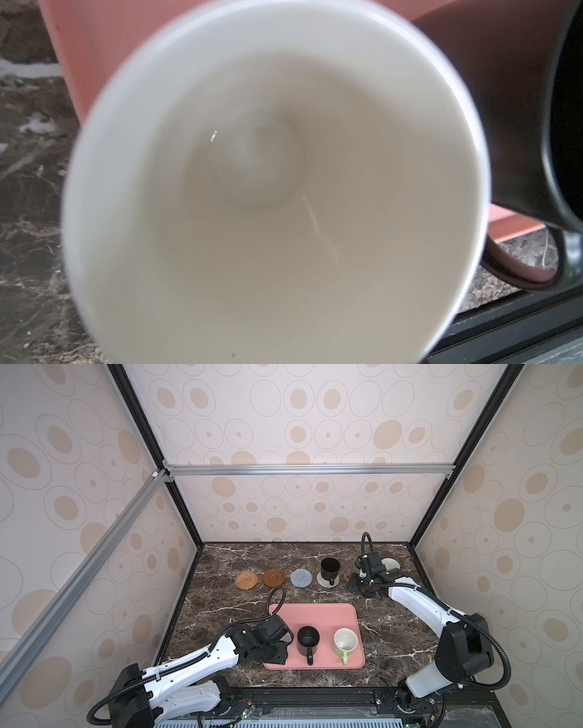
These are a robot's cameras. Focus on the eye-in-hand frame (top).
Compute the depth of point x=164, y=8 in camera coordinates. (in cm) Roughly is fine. Roughly 13cm.
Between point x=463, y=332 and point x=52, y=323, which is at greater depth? Point x=463, y=332.
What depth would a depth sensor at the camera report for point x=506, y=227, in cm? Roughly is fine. Roughly 19cm.
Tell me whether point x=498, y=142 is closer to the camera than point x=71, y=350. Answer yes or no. Yes.
